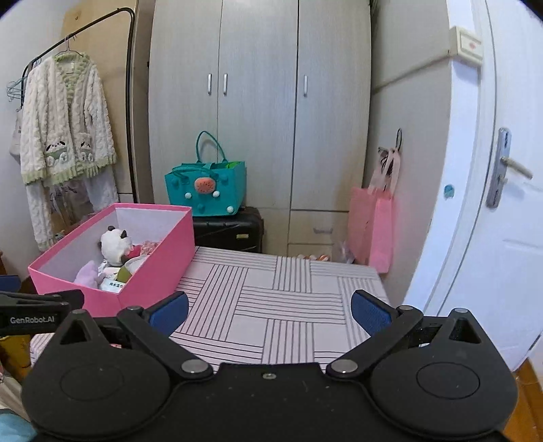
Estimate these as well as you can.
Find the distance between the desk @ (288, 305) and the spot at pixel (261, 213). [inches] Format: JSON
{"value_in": 34.0}
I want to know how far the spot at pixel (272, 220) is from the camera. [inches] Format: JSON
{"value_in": 49.8}
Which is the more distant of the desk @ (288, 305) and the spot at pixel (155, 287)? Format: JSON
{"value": "desk @ (288, 305)"}
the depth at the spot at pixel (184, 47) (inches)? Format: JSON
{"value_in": 34.4}
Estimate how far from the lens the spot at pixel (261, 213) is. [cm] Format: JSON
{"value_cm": 124.5}
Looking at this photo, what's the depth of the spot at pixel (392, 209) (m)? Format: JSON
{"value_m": 0.766}
